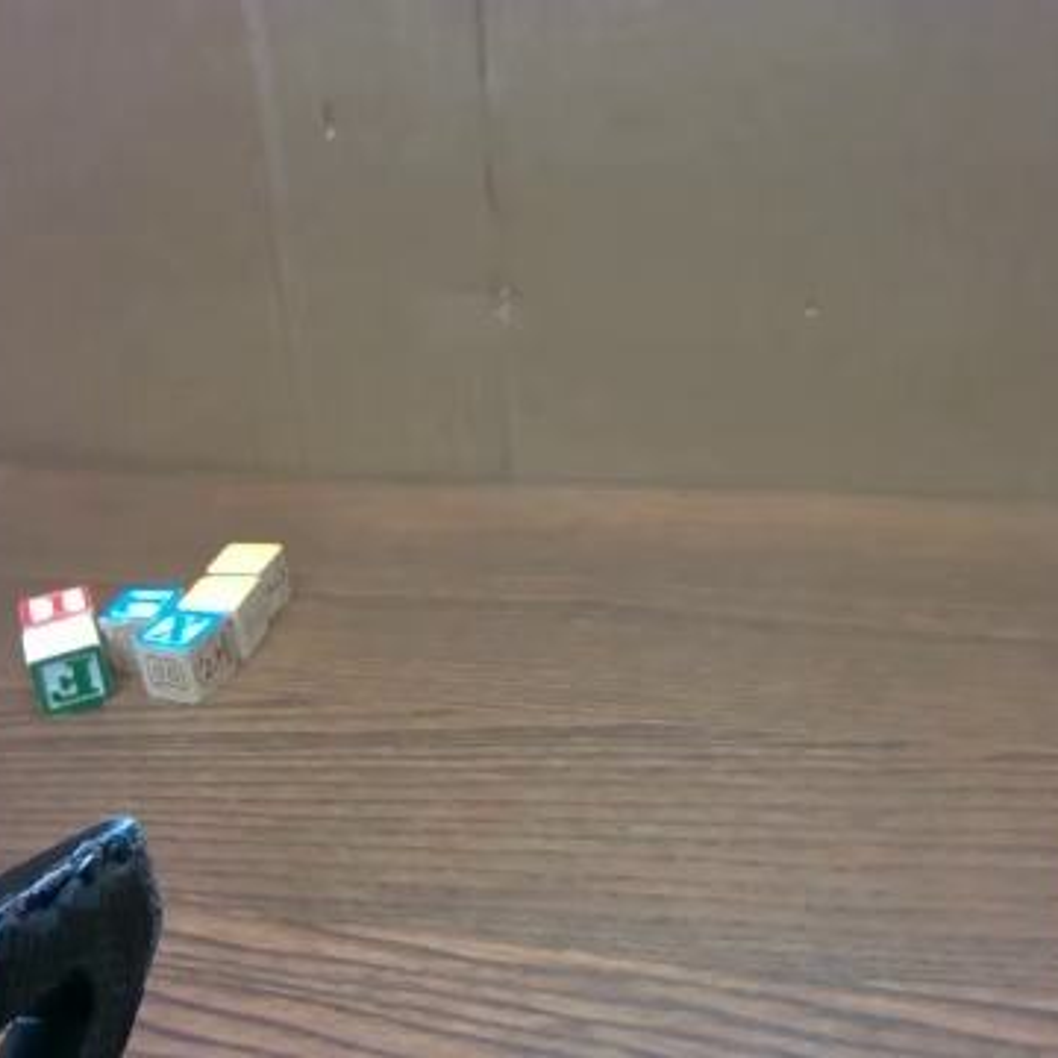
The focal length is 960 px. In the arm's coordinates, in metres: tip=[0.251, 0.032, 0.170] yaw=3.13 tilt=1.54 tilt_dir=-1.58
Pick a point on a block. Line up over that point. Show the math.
Block: at (183, 648)
Going straight down, the gripper lands: below the image
Gap right in the image ≈ -0.194 m
Gap up in the image ≈ 0.281 m
Image right, in the arm's axes = (cos(yaw), sin(yaw)) = (cos(3.13), sin(3.13)) = (-1.000, 0.012)
Image up, in the arm's axes = (-sin(yaw), cos(yaw)) = (-0.012, -1.000)
Move = gap right × image right + gap up × image up = -0.194 × (-1.000, 0.012) + 0.281 × (-0.012, -1.000) = (0.191, -0.283) m
New position = tip + move = (0.251, 0.032) + (0.191, -0.283) = (0.442, -0.251) m
Length of the move = √(0.191² + (-0.283)²) = 0.341 m
Lined up before the move (within 0.02 m)? 0.341 ≥ 0.02, so no
